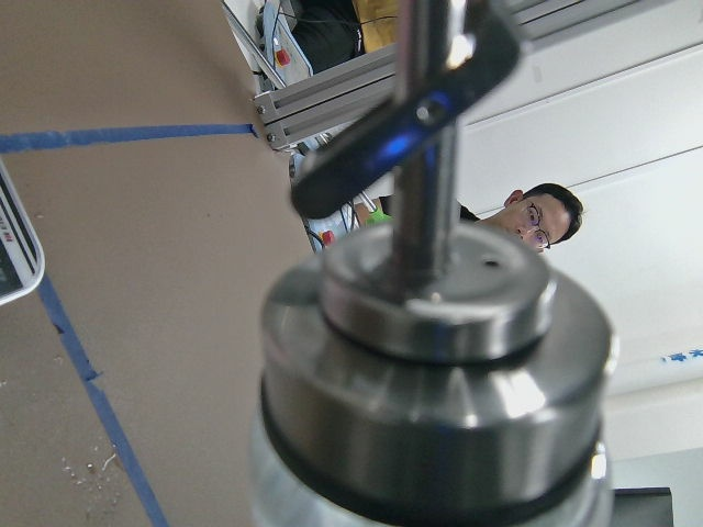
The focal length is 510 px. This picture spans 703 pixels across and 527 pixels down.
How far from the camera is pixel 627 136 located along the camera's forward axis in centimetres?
224.0

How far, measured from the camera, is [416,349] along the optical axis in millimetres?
135

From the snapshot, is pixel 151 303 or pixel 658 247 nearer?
pixel 151 303

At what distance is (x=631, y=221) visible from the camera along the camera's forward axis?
7.611 ft

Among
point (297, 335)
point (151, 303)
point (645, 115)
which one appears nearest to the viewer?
point (297, 335)

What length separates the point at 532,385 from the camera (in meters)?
0.138

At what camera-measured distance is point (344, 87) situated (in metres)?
0.563

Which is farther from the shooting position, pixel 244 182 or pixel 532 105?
pixel 532 105

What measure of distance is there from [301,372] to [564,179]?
2.457 m

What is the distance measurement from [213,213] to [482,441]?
362 millimetres

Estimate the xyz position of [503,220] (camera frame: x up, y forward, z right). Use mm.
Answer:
(122, 1488, 441)

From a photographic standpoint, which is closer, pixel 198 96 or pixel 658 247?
pixel 198 96

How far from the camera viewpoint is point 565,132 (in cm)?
228.8

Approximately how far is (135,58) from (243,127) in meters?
0.165

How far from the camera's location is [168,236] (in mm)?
372

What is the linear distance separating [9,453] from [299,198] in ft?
0.616

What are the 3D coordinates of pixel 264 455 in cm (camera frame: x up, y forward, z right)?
(-5.8, 15.3, -2.7)

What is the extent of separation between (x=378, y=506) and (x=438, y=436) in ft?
0.088

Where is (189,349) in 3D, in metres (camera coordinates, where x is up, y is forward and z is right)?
(-0.062, 0.358, -0.115)

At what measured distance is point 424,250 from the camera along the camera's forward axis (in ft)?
0.484

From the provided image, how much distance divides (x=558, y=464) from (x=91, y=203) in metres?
0.288

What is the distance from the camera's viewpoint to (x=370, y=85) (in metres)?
0.556

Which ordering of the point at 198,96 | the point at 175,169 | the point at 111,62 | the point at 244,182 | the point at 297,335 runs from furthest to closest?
1. the point at 244,182
2. the point at 198,96
3. the point at 175,169
4. the point at 111,62
5. the point at 297,335
